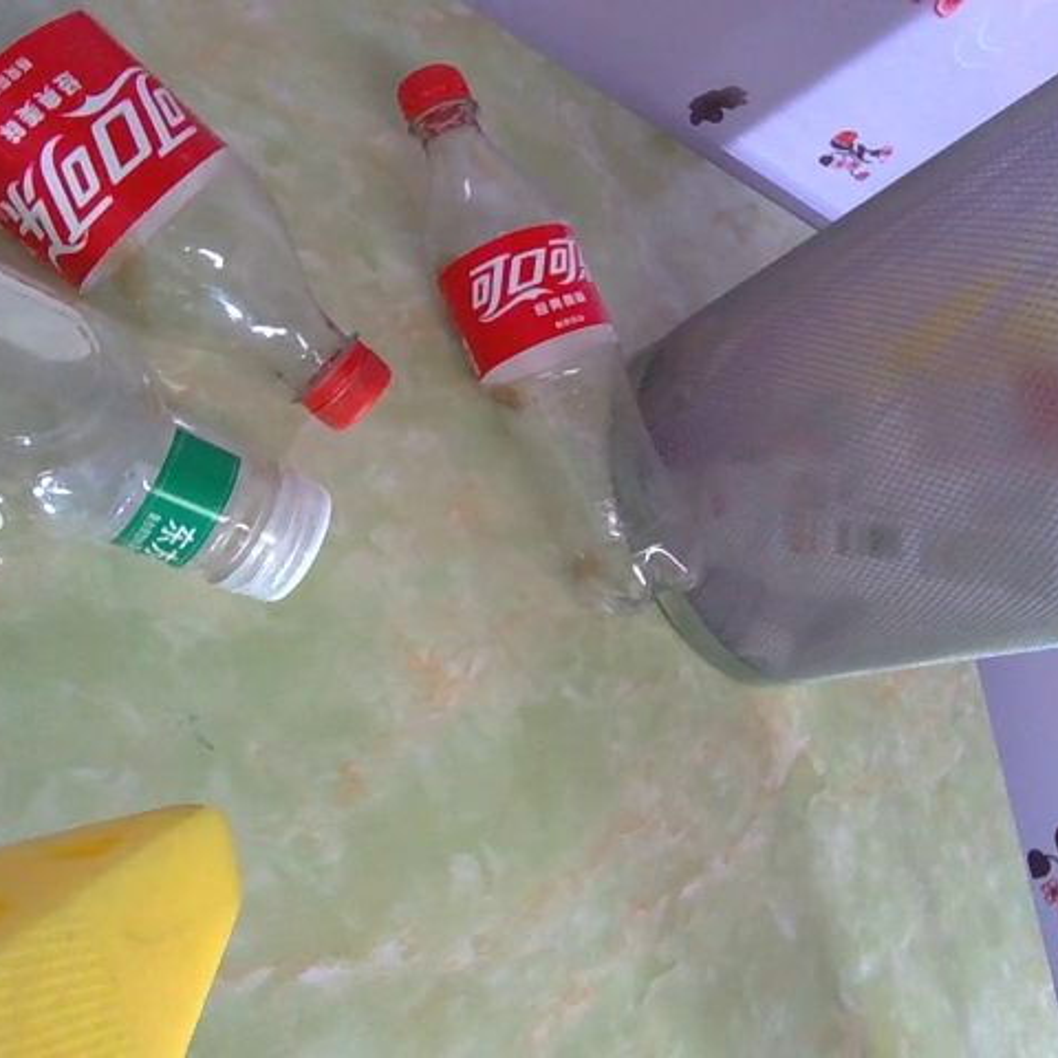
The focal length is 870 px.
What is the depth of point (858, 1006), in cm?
46.1
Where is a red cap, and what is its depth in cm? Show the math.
Pixel: (349, 386)
Edges: (318, 416), (377, 357)
Size in pixels = sqrt((377 - 318)^2 + (416 - 357)^2) = 83 px
True size ≈ 2.8 cm
Distance = focal length * true size / size in pixels = 870 * 2.8 / 83 = 29.3 cm
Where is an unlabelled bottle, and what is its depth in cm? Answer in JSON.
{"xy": [69, 450], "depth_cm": 21.0}
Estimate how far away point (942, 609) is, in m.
0.356
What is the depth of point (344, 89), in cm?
37.6
